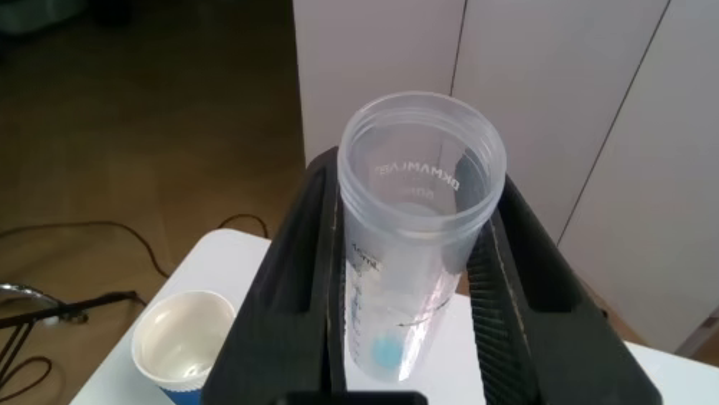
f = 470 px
Q: Is point 46,193 at a shallower depth than point 172,9?
A: yes
Q: Is point 228,0 at a shallower depth than point 127,150?
A: no
Q: How far would I have to move to get from point 231,137 to point 148,180 in a straight line?
A: around 38 cm
Q: How far off is point 228,0 from point 172,9?
A: around 35 cm
Q: depth from camera for point 63,128
A: around 200 cm
Q: Camera distance of point 148,180?
A: around 177 cm
Q: Any idea how far point 127,150 is from point 46,193?
A: around 33 cm
